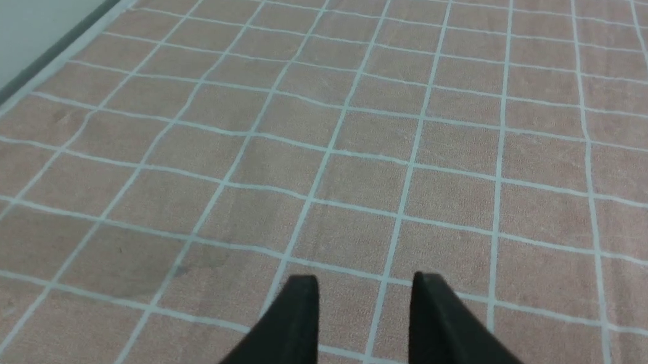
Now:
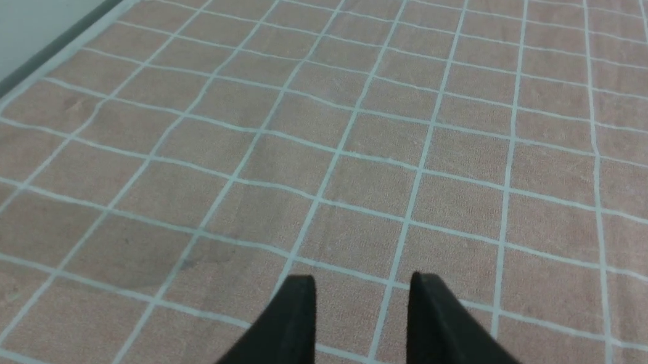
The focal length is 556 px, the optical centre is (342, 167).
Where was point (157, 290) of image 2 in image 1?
[152, 297]
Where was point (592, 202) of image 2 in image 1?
[585, 188]
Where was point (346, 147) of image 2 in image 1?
[336, 146]
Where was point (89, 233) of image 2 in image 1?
[82, 245]
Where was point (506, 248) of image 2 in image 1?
[500, 238]
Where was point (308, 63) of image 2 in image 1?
[296, 64]
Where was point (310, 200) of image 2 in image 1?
[302, 200]
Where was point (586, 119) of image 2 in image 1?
[576, 105]
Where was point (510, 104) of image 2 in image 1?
[499, 94]
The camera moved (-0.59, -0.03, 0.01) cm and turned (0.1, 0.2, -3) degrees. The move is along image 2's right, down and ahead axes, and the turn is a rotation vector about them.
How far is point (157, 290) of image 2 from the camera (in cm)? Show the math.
In image 1: (152, 297)
Lens distortion: small
With the camera's turn undone = (152, 297) rotated by (-0.1, -0.2, 3) degrees = (143, 288)
Shift in x = 143 - 157 = -14 px
Pixels from centre = 143 - 342 = -199 px
Depth = (focal length * move right - pixels from centre * move ahead) / shift = (556 * (-0.59) - (-199) * 0.01) / (-14) = (-328.04 - (-1.99)) / (-14) = -326.05 / (-14) = 23.3 cm
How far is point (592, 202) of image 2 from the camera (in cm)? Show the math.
In image 1: (585, 188)
Lens distortion: small
With the camera's turn undone = (585, 188) rotated by (-0.1, -0.2, 3) degrees = (581, 202)
Shift in x = 581 - 592 = -11 px
Pixels from centre = 581 - 342 = 239 px
Depth = (focal length * move right - pixels from centre * move ahead) / shift = (556 * (-0.59) - 239 * 0.01) / (-11) = (-328.04 - 2.39) / (-11) = -330.43 / (-11) = 30.0 cm
